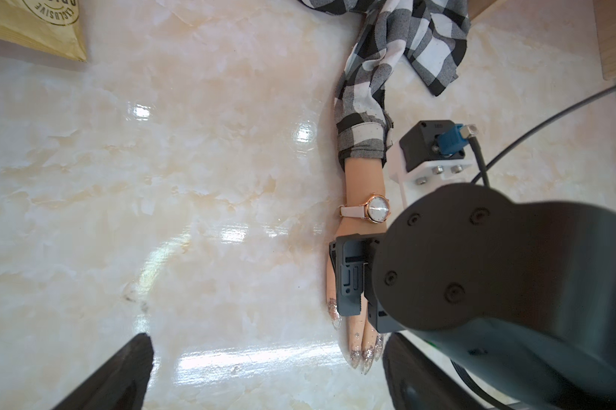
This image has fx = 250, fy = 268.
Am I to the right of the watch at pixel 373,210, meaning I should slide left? no
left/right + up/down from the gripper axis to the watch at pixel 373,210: 4.3 inches right, 1.6 inches down
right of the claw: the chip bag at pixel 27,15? no
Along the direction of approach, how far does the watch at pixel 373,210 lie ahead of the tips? approximately 7.0 inches
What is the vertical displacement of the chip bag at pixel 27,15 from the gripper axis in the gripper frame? 5.0 inches up
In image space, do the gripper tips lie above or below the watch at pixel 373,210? below
